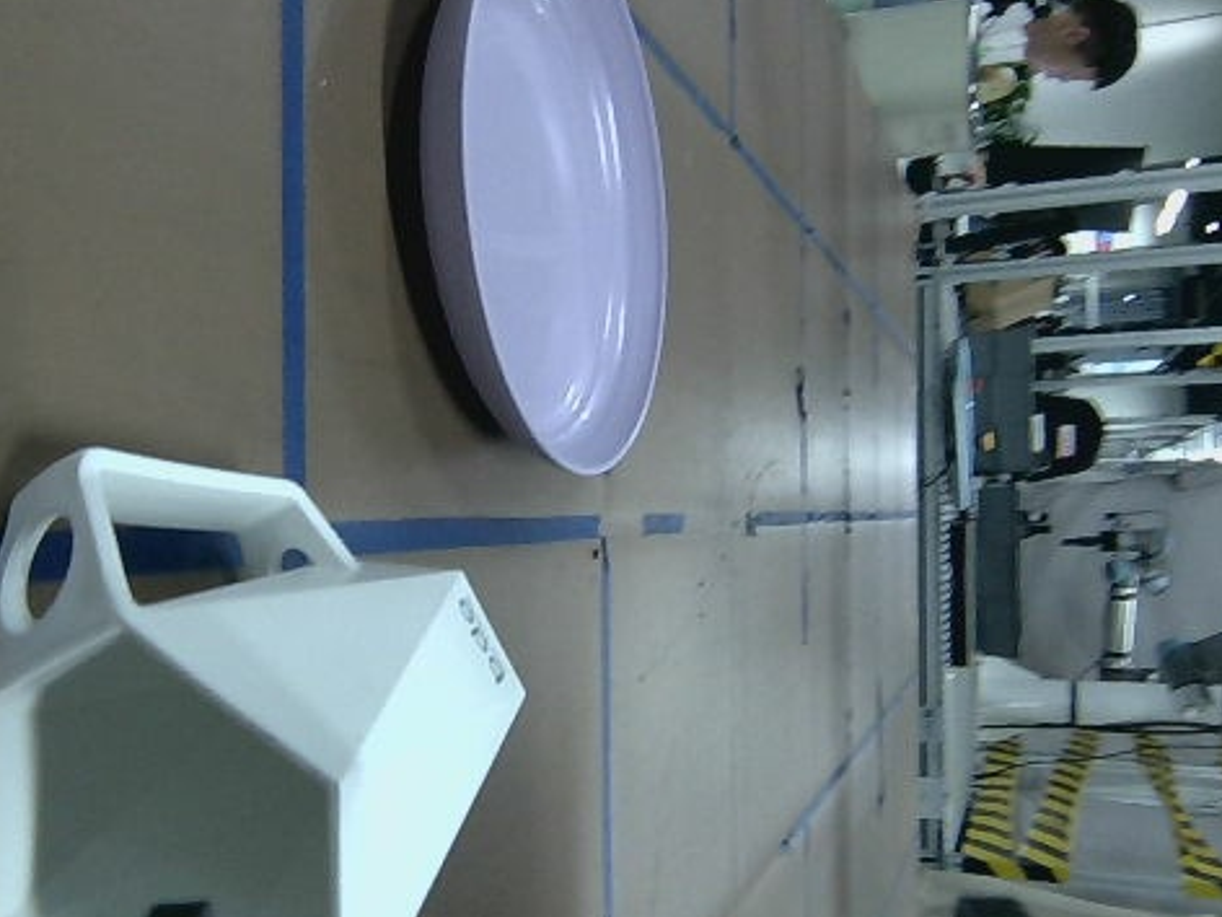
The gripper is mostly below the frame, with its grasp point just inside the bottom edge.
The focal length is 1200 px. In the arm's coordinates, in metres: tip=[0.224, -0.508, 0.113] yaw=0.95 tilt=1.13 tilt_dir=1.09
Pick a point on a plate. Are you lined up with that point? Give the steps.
Plate: pixel (537, 117)
Where the gripper would land if lowered vertically: (312, 872)
Offset right in the picture ≈ 0.255 m
Offset up in the picture ≈ 0.199 m
Picture right, in the arm's axes = (cos(yaw), sin(yaw)) = (cos(0.95), sin(0.95)) = (0.582, 0.813)
Picture up, in the arm's axes = (-sin(yaw), cos(yaw)) = (-0.813, 0.582)
Move = offset right × picture right + offset up × picture up = 0.255 × (0.582, 0.813) + 0.199 × (-0.813, 0.582) = (-0.013, 0.323) m
Target = tip + move = (0.224, -0.508) + (-0.013, 0.323) = (0.211, -0.185) m
Length of the move = √((-0.013)² + 0.323²) = 0.323 m
Lined up (within 0.02 m)? 0.323 ≥ 0.02, so no
